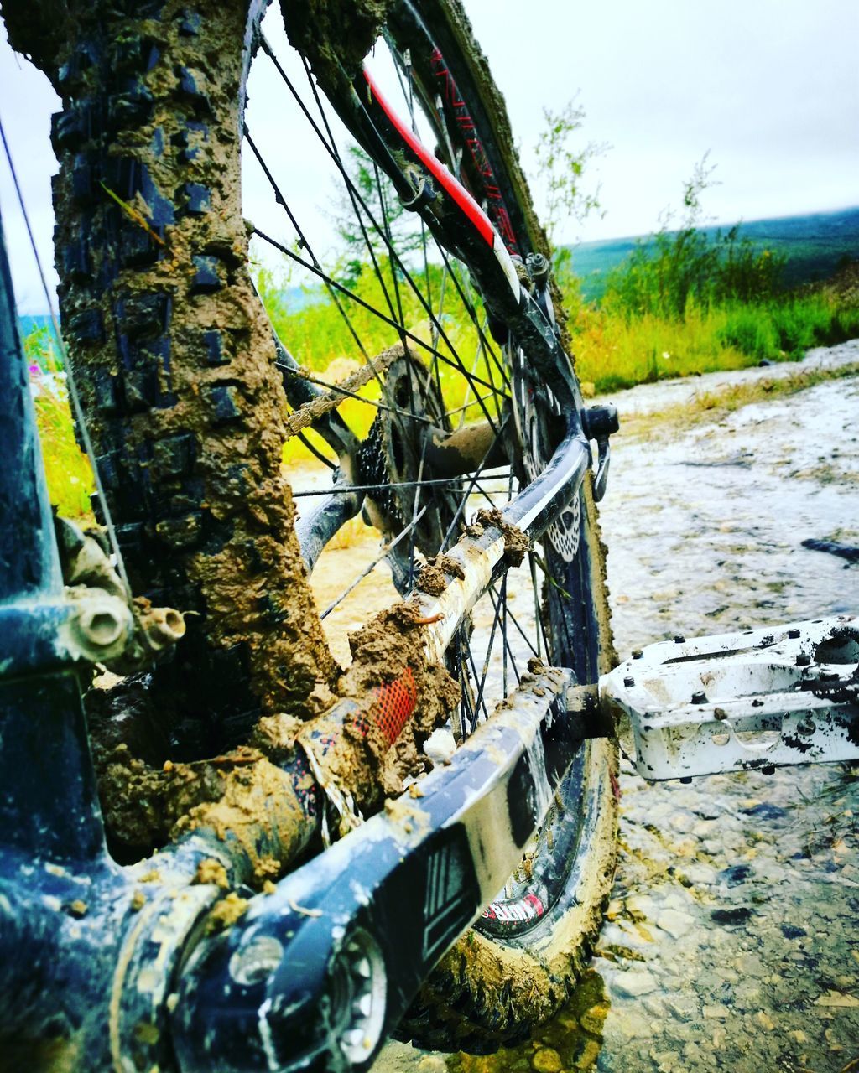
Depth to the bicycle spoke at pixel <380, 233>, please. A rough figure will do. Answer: 24in
